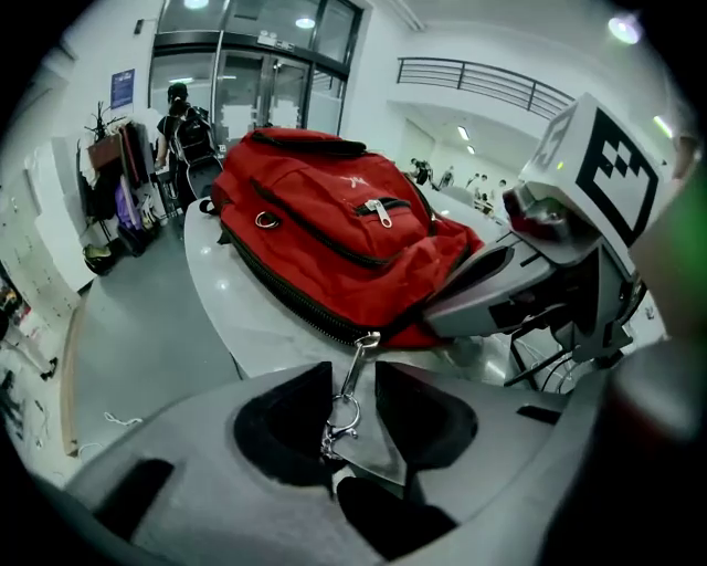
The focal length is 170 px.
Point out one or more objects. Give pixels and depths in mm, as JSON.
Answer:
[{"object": "main zipper", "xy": [283, 293], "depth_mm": 135}]

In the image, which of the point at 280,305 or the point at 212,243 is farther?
the point at 212,243

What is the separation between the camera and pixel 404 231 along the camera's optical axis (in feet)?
0.621

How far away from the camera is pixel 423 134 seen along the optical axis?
14.749 ft

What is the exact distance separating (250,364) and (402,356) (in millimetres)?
121

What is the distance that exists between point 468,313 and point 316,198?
0.590 ft

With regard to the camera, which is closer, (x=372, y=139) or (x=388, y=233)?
(x=388, y=233)

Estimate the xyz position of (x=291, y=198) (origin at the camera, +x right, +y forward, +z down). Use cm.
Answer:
(-6.9, 16.8, -9.4)

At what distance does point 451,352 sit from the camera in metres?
0.136

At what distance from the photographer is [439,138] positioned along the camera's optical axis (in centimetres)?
502.2

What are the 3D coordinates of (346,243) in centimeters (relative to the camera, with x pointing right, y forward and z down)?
(-0.7, 16.0, -3.8)

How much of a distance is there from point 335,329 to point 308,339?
0.87 inches

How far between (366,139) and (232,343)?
15.396 ft

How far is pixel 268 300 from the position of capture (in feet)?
0.456

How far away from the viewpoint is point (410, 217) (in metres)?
0.212

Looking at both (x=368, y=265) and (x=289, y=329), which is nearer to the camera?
(x=289, y=329)

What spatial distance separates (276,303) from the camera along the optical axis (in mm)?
138

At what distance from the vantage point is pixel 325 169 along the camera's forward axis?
0.225 metres
